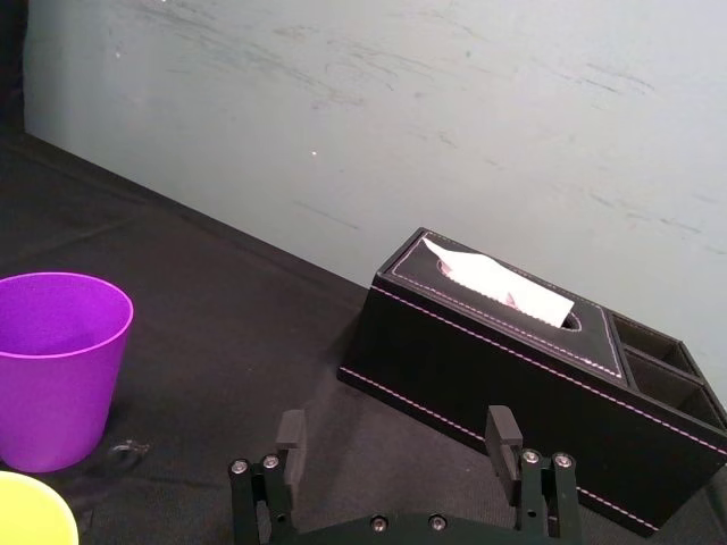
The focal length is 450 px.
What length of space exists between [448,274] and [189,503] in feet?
0.727

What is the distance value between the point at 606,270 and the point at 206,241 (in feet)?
1.772

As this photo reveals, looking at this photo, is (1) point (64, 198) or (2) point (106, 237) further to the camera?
(1) point (64, 198)

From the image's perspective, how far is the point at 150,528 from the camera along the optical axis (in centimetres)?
20.9

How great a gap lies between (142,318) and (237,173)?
497 mm

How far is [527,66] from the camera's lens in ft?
1.894

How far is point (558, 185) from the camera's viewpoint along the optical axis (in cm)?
61.7

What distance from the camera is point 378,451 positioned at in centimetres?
29.3

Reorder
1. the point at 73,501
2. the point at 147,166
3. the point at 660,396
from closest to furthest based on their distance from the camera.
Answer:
the point at 73,501, the point at 660,396, the point at 147,166

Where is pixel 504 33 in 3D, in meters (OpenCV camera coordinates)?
(0.177, -0.318, 0.572)

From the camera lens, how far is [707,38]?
511 mm

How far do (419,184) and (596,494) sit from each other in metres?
0.483

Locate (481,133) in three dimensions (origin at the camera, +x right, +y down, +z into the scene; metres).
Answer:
(0.159, -0.205, 0.625)

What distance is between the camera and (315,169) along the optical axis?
0.725 metres

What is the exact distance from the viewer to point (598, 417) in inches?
10.99

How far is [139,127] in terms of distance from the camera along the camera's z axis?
809 mm

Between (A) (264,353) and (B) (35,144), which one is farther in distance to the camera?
(B) (35,144)

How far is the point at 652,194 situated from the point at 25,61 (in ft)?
3.572

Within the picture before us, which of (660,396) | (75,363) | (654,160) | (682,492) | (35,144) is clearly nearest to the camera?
(75,363)

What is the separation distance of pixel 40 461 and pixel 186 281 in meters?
0.199

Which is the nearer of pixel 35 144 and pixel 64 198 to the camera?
pixel 64 198

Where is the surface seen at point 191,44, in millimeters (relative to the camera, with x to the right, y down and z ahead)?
(-286, -381, 719)

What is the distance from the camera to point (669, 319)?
0.637 metres
